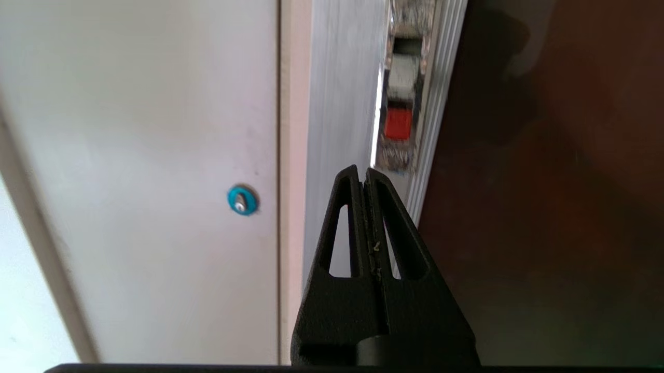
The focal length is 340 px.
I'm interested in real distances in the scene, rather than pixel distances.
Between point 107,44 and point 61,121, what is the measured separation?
181 mm

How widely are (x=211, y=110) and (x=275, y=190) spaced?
137 millimetres

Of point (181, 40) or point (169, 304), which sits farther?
point (169, 304)

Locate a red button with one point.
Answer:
(398,123)

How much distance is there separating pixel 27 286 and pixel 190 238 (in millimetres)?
492

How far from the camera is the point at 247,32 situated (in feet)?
1.275

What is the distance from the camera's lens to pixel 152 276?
63.6 centimetres

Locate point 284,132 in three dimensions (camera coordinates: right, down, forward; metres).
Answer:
(-0.061, -0.067, 0.425)

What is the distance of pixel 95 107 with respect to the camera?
507mm

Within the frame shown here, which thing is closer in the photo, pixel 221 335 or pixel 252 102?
pixel 252 102

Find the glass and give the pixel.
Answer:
(544, 207)

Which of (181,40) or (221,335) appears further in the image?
(221,335)

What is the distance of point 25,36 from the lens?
492mm

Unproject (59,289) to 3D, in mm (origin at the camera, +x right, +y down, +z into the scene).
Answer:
(-603, 231, 735)

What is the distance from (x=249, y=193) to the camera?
47.6 cm

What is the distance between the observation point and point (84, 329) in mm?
802

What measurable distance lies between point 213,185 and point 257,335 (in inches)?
11.92

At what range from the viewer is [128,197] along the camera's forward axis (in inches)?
22.29

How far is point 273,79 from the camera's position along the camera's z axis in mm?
401
